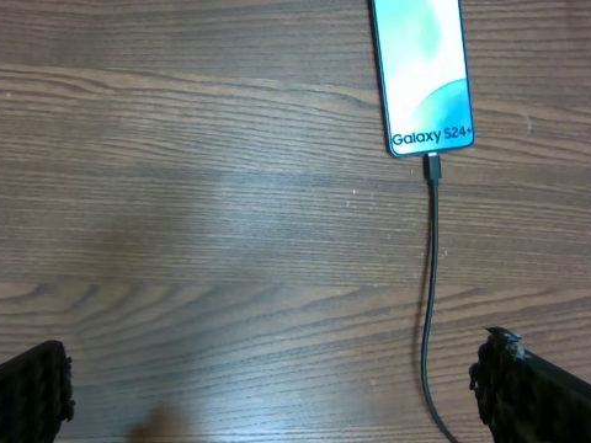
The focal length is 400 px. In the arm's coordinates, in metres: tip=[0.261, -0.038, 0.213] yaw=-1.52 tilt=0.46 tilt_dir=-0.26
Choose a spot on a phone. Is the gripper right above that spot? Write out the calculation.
Phone: at (418, 28)
Going straight down, the gripper lands at: (217, 257)
Error right in the image ≈ 0.160 m
Error up in the image ≈ 0.187 m
Image right, in the arm's axes = (cos(yaw), sin(yaw)) = (cos(-1.52), sin(-1.52)) = (0.051, -0.999)
Image up, in the arm's axes = (-sin(yaw), cos(yaw)) = (0.999, 0.051)
Move = error right × image right + error up × image up = 0.160 × (0.051, -0.999) + 0.187 × (0.999, 0.051) = (0.195, -0.150) m
New position = tip + move = (0.261, -0.038) + (0.195, -0.150) = (0.456, -0.188) m
Length of the move = √(0.195² + (-0.150)²) = 0.246 m
Lined up (within 0.02 m)? 0.246 ≥ 0.02, so no
